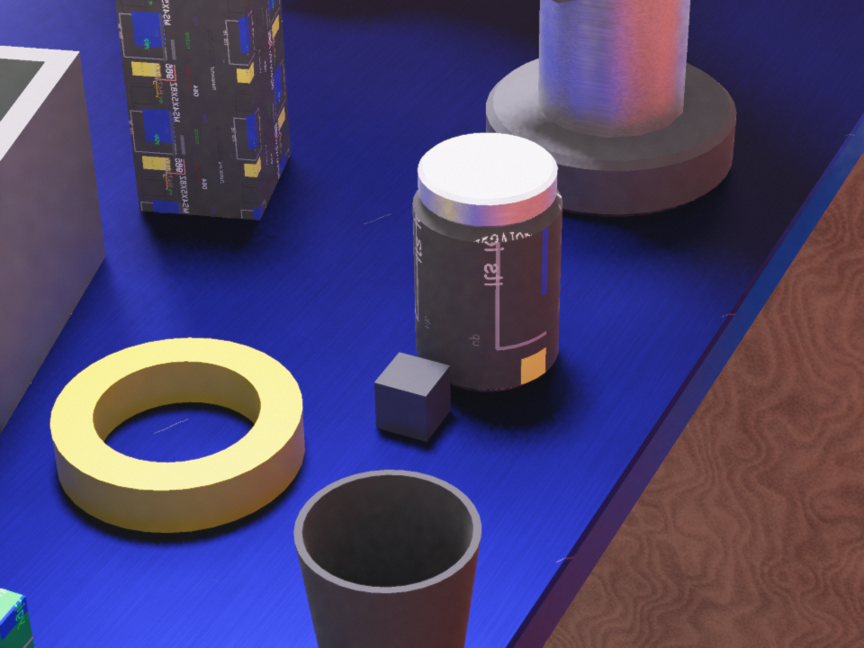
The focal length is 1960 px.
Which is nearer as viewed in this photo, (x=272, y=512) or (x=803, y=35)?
(x=272, y=512)

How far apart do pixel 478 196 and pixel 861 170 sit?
0.609 metres

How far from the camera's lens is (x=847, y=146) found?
3.697ft

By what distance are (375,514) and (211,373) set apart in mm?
196

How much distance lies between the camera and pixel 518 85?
1113 mm

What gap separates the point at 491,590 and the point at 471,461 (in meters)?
0.087

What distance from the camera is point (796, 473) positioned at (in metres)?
1.578

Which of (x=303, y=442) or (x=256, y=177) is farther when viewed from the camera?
(x=256, y=177)

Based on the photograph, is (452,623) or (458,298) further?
(458,298)

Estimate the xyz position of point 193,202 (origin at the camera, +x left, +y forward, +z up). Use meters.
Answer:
(0.130, 1.064, 0.066)

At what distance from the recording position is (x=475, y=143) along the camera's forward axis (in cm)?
91.1

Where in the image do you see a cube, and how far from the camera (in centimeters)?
(412,396), 89.0 centimeters

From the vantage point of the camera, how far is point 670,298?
0.996 m

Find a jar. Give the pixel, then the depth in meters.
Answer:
(488, 260), 0.883 meters

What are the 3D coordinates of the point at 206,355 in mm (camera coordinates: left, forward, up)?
(106, 919, -15)

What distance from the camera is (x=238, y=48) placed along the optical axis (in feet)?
3.295

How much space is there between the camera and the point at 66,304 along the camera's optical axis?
98.3 cm

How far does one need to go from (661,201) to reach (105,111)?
344mm

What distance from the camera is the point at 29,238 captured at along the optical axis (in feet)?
3.033
